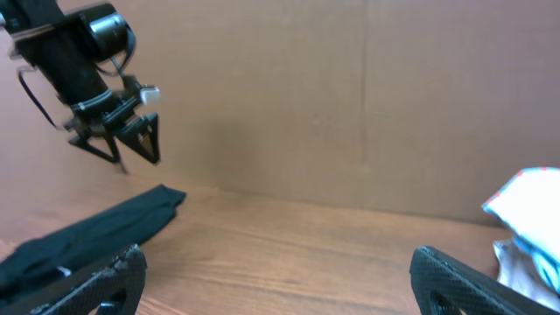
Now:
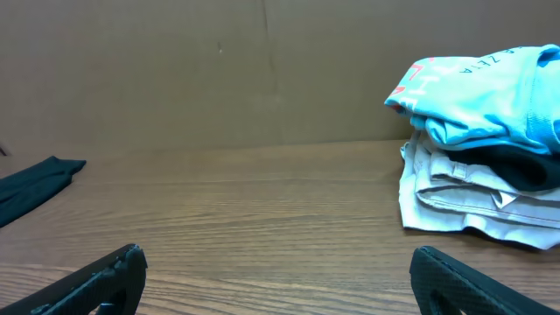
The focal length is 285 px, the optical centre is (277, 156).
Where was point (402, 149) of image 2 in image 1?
[497, 246]
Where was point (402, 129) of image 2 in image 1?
hidden
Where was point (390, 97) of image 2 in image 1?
[489, 205]
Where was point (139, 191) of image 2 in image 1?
[231, 239]
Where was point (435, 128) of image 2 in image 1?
[544, 265]
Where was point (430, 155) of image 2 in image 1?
[534, 281]
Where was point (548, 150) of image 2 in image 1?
out of view
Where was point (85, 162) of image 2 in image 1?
[185, 194]
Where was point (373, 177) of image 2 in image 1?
hidden
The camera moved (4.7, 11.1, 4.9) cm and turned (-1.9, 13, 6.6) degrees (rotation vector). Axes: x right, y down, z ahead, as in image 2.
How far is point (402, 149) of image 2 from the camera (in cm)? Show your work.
Same point in image 1: (497, 246)
Lens distortion: small
Without the rotation = (497, 246) rotated by (1.9, -13, -6.6) degrees = (413, 206)
Parallax in y = 206 - 149 = 57 px
Pixels from centre = 206 - 156 = 50 px
Depth = (focal length * move down - pixels from centre * move ahead) / parallax = (285 * 11.1 - 50 * 4.9) / 57 = (3163.5 - 245) / 57 = 2918.5 / 57 = 51.2 cm
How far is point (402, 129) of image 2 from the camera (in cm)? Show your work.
Same point in image 1: hidden, so can't triangulate
Estimated depth ≈ 58.7 cm
